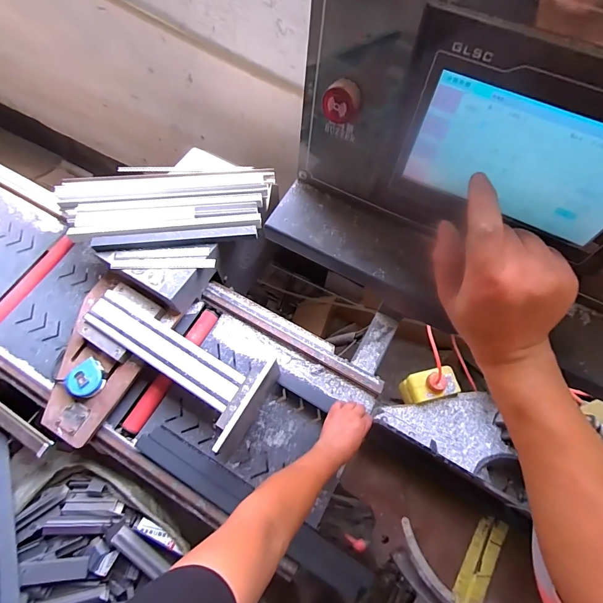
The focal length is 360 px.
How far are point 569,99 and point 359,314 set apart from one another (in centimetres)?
128.3

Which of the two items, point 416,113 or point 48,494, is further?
point 48,494

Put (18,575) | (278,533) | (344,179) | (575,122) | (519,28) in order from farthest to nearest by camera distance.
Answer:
1. (18,575)
2. (278,533)
3. (344,179)
4. (575,122)
5. (519,28)

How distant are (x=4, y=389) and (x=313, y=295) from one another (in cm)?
122.6

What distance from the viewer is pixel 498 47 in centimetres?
21.5

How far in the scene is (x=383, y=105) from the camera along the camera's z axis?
0.919 feet

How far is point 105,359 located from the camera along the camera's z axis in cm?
76.6

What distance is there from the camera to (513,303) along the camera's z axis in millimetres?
248

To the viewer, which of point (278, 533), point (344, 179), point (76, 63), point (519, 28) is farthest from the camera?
point (76, 63)

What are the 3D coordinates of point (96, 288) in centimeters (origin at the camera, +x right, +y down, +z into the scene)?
(-48.8, -3.2, 85.0)

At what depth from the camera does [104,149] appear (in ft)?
5.21

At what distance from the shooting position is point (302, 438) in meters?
0.75

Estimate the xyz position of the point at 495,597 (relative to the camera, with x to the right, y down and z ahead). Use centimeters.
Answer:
(34.0, 51.9, 62.8)

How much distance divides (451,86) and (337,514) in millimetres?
1324

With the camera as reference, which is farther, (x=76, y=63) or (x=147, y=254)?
(x=76, y=63)

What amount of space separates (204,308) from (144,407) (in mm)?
254

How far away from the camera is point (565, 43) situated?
0.20 m

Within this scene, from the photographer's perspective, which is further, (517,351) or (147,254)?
(147,254)

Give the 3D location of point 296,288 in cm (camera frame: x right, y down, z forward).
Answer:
(-2.4, -6.0, 162.4)

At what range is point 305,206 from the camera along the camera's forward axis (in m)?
0.38

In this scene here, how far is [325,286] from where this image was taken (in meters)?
1.53

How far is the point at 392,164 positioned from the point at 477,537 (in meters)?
0.71

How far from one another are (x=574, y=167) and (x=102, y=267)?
96.5cm
